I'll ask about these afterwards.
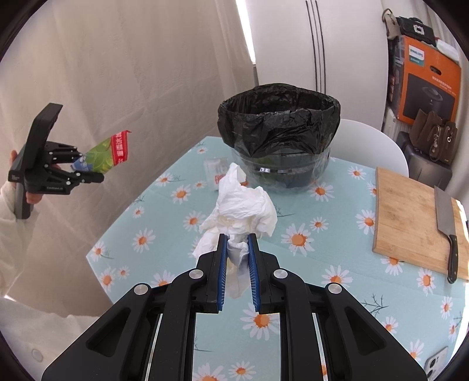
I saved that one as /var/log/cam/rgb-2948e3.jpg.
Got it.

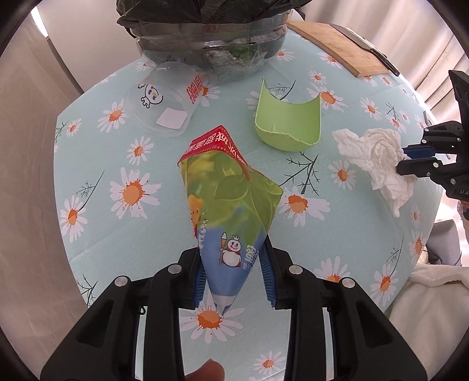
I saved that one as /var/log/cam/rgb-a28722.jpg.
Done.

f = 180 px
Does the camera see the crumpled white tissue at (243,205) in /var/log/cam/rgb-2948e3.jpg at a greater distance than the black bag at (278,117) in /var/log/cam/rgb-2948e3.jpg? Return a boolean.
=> false
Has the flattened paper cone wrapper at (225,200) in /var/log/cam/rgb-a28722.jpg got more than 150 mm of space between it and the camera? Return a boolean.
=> false
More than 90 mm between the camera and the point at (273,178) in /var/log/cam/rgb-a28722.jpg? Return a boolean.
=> true
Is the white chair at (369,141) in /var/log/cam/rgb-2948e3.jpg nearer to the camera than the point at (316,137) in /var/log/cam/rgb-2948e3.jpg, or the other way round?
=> the point at (316,137) in /var/log/cam/rgb-2948e3.jpg
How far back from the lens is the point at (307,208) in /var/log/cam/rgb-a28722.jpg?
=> 178 mm
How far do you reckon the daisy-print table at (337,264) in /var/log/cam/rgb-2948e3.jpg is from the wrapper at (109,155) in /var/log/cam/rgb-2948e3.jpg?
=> 410 mm
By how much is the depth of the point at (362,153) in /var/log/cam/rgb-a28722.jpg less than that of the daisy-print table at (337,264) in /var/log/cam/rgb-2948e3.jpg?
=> 111 mm
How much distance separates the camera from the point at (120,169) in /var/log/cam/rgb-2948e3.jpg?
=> 596 mm
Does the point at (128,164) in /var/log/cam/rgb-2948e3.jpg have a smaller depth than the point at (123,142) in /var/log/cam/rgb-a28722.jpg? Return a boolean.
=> false
